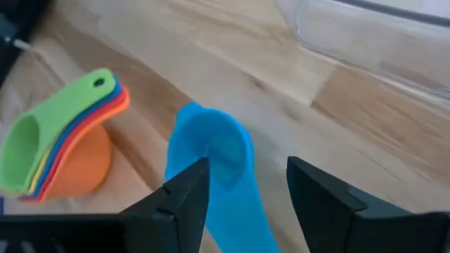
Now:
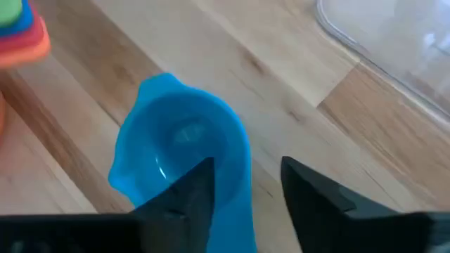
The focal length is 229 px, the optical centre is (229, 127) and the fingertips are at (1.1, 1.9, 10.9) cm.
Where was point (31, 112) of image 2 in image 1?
[124, 145]
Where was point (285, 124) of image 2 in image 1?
[288, 124]
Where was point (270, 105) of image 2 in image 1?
[274, 112]
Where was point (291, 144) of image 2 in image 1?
[295, 140]
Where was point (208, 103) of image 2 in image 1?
[220, 118]
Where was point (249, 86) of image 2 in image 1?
[256, 101]
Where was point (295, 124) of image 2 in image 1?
[296, 124]
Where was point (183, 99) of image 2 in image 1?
[204, 117]
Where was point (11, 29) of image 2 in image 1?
[109, 97]
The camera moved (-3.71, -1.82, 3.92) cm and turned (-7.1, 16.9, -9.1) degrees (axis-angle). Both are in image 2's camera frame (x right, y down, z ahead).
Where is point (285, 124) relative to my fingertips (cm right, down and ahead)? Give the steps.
Match in image 1: (288, 124)
Lens distortion: small
With the camera's turn undone = (288, 124) rotated by (7.1, -16.9, 9.1) degrees = (222, 100)
Disparity in x = 222 − 285 = -63 px
Pixels from centre = 222 − 229 = -7 px
Depth = (focal length × move right − pixels from centre × move ahead) ÷ disparity = (229 × (-3.71) − (-7) × 3.92) ÷ (-63) = (-849.59 − (-27.44)) ÷ (-63) = -822.15 ÷ (-63) = 13.0 cm
Right of the camera = (x − centre x) × depth ÷ focal length = (285 − 229) × 13.0 ÷ 229 = 3.2 cm
Down from the camera = (y − centre y) × depth ÷ focal length = (124 − 127) × 13.0 ÷ 229 = -0.2 cm
From the fingertips = (right, down, depth) − fingertips = (3.2, -0.2, 13.0) − (1.1, 1.9, 10.9) = (2.1, -2.1, 2.1) cm
Between the fingers? no
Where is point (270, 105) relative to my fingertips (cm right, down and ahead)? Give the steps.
Match in image 1: (274, 112)
Lens distortion: small
With the camera's turn undone = (274, 112) rotated by (7.1, -16.9, 9.1) degrees = (210, 85)
Disparity in x = 210 − 270 = -60 px
Pixels from centre = 210 − 229 = -19 px
Depth = (focal length × move right − pixels from centre × move ahead) ÷ disparity = (229 × (-3.71) − (-19) × 3.92) ÷ (-60) = (-849.59 − (-74.48)) ÷ (-60) = -775.11 ÷ (-60) = 12.9 cm
Right of the camera = (x − centre x) × depth ÷ focal length = (270 − 229) × 12.9 ÷ 229 = 2.3 cm
Down from the camera = (y − centre y) × depth ÷ focal length = (105 − 127) × 12.9 ÷ 229 = -1.2 cm
From the fingertips = (right, down, depth) − fingertips = (2.3, -1.2, 12.9) − (1.1, 1.9, 10.9) = (1.2, -3.1, 2.0) cm
Between the fingers? no
